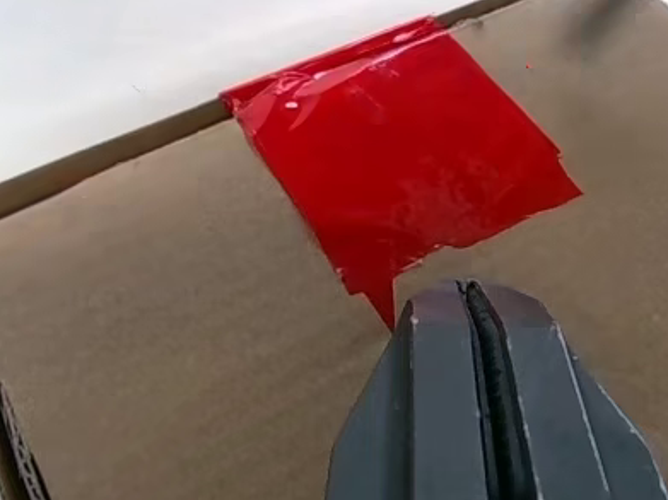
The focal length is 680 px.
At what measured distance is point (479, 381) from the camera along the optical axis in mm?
70

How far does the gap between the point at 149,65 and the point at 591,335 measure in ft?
0.528

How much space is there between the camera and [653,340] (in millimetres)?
105

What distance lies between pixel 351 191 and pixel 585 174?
0.045 meters

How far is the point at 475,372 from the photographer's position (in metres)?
0.070

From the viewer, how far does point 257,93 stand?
0.462 ft

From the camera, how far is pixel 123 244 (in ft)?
0.393

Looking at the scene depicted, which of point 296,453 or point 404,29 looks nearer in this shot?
point 296,453

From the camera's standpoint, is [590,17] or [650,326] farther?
[590,17]

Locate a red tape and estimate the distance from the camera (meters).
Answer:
[398,159], 0.129 meters

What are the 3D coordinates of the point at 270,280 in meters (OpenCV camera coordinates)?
(-0.010, 0.005, 0.114)

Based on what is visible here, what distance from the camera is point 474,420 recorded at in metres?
0.063

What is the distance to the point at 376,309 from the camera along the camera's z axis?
11.0 centimetres

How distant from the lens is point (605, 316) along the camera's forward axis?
0.108 metres

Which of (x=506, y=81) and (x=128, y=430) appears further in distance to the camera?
(x=506, y=81)

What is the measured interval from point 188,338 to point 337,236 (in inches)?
1.19

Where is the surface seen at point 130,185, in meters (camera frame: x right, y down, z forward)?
(-0.037, -0.012, 0.128)

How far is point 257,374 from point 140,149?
0.054 metres
